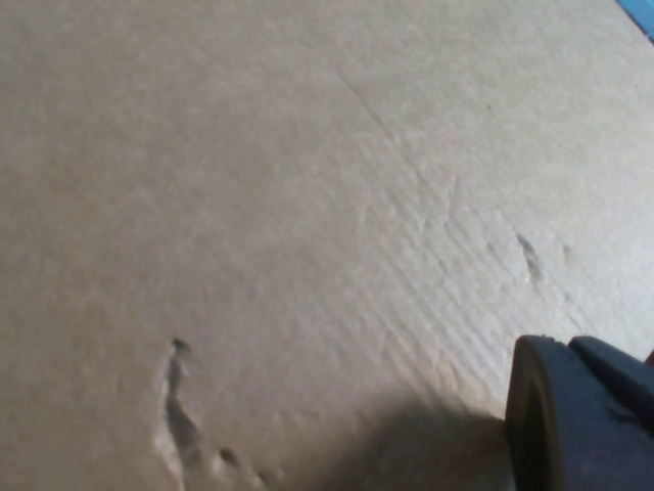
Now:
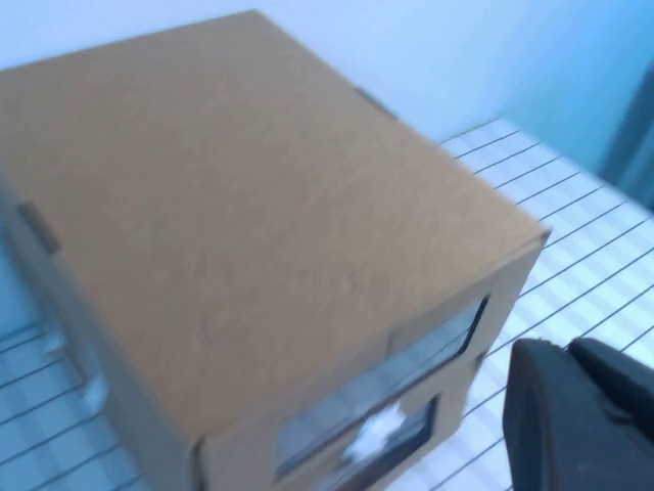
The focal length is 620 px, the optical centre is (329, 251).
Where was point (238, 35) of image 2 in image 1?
out of view
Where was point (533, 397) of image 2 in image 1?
on the gripper
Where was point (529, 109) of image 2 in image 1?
out of view
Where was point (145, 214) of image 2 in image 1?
out of view
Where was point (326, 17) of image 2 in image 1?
out of view
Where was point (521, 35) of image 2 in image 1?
out of view
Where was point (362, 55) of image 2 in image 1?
out of view
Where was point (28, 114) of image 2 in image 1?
out of view
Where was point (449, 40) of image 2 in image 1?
out of view
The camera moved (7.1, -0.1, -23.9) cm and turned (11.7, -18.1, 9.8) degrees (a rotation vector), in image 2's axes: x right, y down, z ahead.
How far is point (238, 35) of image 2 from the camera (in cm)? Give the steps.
In image 1: out of view, so can't triangulate
Estimated depth ≈ 57.4 cm
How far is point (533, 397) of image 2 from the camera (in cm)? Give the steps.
In image 1: it moves with the camera, so can't triangulate
Estimated depth ≈ 9.7 cm
